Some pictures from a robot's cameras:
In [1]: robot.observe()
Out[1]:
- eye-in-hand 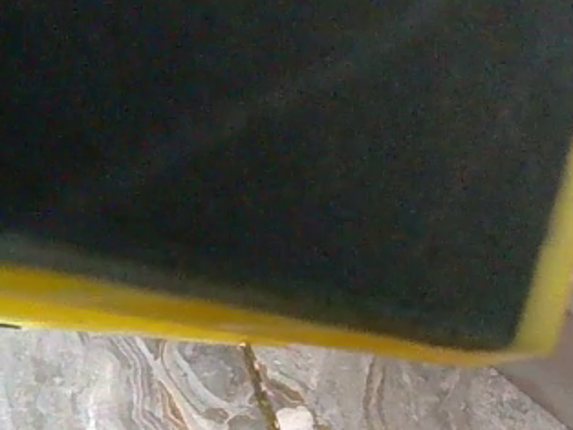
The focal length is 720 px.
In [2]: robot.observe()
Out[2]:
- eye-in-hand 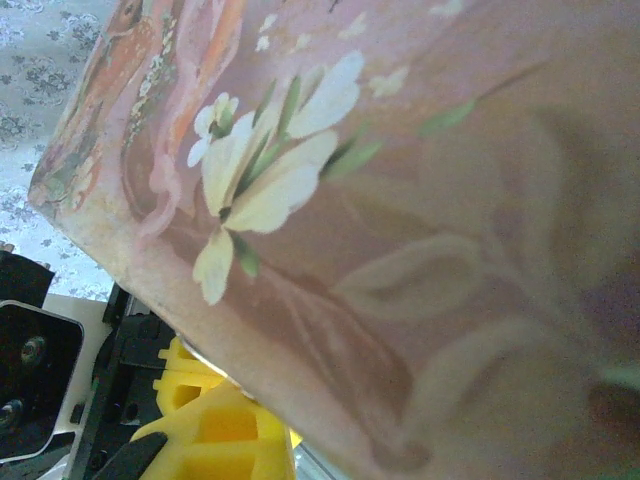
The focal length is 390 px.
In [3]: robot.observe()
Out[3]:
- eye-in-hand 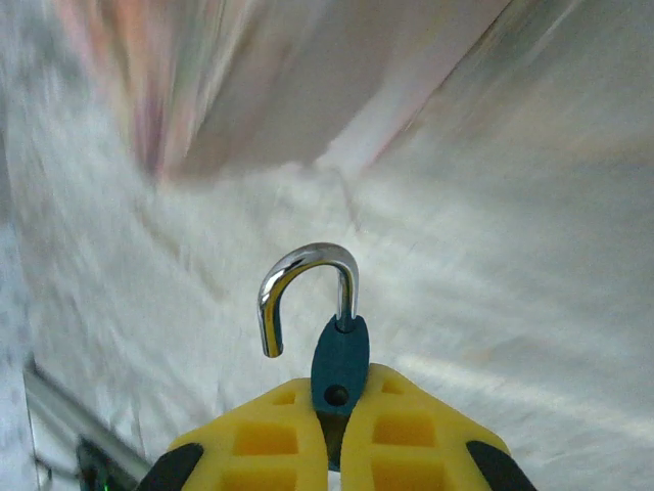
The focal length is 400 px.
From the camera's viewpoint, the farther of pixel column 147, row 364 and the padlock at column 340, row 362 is pixel column 147, row 364.
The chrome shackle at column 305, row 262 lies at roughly 3.0 in from the camera.
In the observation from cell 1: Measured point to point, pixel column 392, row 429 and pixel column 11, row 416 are 6.3 in apart.
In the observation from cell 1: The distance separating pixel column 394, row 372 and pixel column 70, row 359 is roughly 5.7 in.
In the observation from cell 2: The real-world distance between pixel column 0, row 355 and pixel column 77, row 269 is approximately 22.0 in.
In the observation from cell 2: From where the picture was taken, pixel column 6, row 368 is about 5.0 in away.
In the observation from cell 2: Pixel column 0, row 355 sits 5.0 in from the camera.
